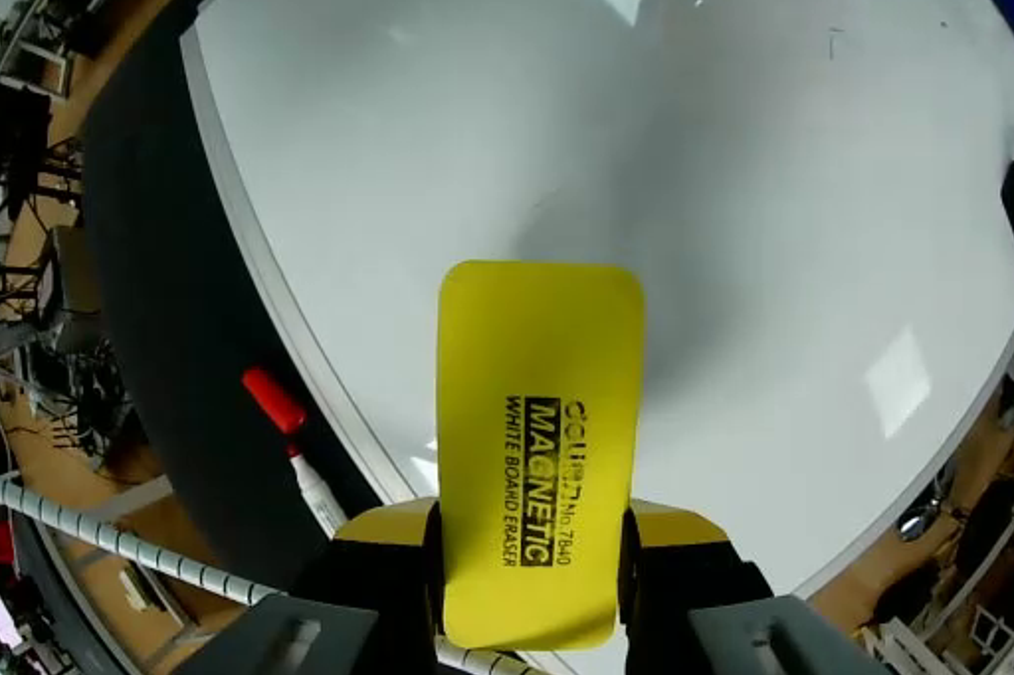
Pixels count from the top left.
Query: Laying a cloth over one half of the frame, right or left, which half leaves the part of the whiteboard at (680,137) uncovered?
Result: left
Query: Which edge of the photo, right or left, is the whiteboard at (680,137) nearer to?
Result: right
